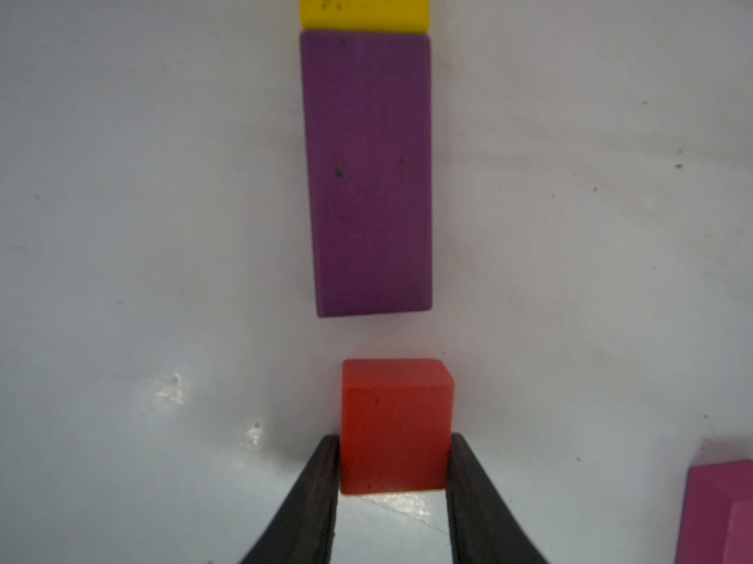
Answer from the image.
how far is the red block at (x=398, y=394) off the gripper line vertically in the hand cam
Answer in a sentence. Aligning the fingers with the red block at (x=398, y=394), as seen in the wrist camera, takes a vertical move of 2.6 cm up.
tcp to the purple block at (x=367, y=73) along the approach axis, how far
Answer in a sentence. Ignoring sideways offset, the purple block at (x=367, y=73) is ahead of the fingertips along the tool axis by 1.8 cm.
Which way, and how far, should the hand shift sideways to be centered on the purple block at (x=367, y=73)? Answer in a sentence. The left/right gap between the gripper fingers and the purple block at (x=367, y=73) measures 0.6 cm to the left.
How far is the red block at (x=398, y=394) from me, looking through this camera? Answer in a sentence. Looking through the camera, the red block at (x=398, y=394) is about 8.0 cm away.
